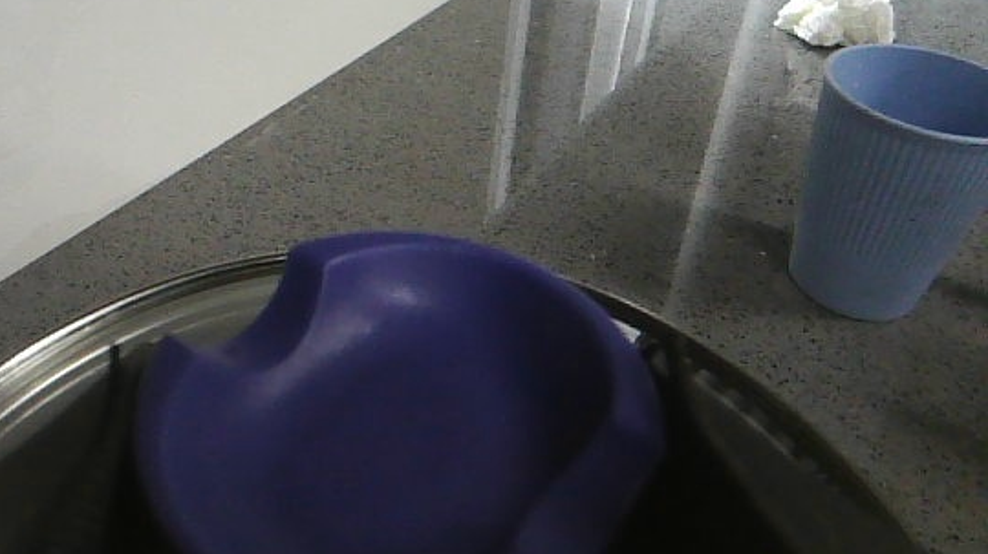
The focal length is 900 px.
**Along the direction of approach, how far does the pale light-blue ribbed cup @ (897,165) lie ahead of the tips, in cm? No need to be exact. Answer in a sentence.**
In the gripper's forward direction, the gap from the tips to the pale light-blue ribbed cup @ (897,165) measures 22 centimetres.

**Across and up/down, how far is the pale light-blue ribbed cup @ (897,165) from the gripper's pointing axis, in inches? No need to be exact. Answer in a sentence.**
To center the pale light-blue ribbed cup @ (897,165) on the tool axis, the gripper moves 8 inches to the right and 2 inches down.

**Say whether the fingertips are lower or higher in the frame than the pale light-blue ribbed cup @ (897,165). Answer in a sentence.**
The fingertips are lower in the frame.

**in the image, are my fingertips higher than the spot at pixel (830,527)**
Yes.

